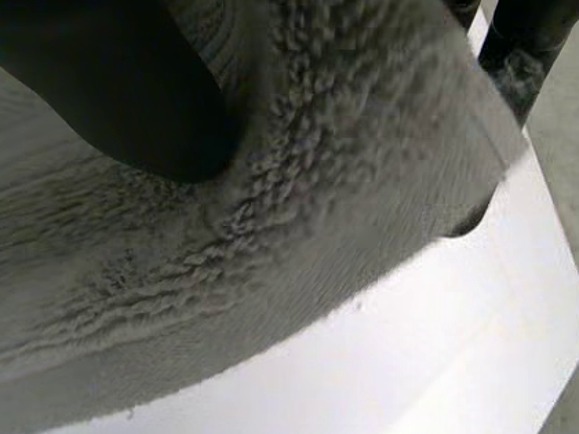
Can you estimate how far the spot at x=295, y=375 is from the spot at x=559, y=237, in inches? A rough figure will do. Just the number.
18
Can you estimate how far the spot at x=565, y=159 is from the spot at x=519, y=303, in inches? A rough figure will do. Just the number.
8
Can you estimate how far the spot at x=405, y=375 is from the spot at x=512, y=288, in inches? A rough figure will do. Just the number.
8
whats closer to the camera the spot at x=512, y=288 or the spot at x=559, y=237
spot at x=512, y=288
